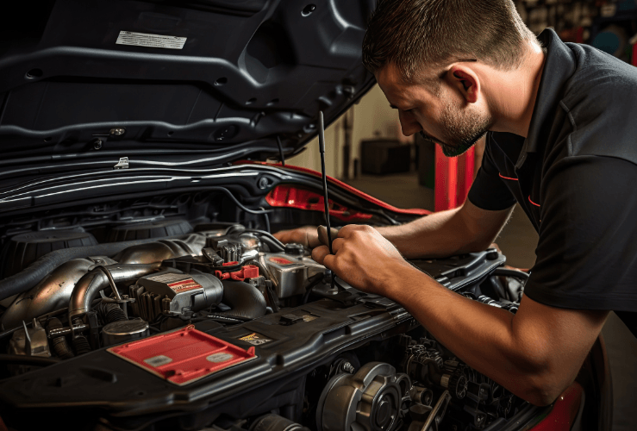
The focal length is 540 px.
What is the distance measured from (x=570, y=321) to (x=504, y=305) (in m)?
0.58

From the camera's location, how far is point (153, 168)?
1.72 meters

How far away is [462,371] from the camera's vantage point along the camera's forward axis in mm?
1181

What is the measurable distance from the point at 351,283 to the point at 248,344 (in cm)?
30

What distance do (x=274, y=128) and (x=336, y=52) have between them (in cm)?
41

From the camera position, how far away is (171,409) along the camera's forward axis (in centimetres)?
74

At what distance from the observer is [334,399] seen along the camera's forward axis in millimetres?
987

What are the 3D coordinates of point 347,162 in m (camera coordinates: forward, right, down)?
(7.71, 0.42, -0.76)

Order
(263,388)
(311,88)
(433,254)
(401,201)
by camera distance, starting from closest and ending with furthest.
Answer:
(263,388), (433,254), (311,88), (401,201)

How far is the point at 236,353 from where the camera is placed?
89 cm

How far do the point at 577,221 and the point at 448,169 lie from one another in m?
3.05

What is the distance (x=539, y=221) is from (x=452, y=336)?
0.42 metres

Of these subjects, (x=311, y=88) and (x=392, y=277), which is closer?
(x=392, y=277)

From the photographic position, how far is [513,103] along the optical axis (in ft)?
3.50

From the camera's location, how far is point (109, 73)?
1.42 meters

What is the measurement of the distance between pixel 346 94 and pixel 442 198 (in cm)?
213

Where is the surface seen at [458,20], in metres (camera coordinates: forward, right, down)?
(0.98, 0.26, -0.36)

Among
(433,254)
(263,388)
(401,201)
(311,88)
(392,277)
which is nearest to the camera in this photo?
(263,388)

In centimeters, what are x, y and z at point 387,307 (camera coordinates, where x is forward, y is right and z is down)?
(113, 15, 19)

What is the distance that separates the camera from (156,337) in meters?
0.94

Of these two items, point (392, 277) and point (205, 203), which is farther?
point (205, 203)

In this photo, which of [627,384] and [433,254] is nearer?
[433,254]

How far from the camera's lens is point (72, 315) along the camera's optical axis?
1082 mm
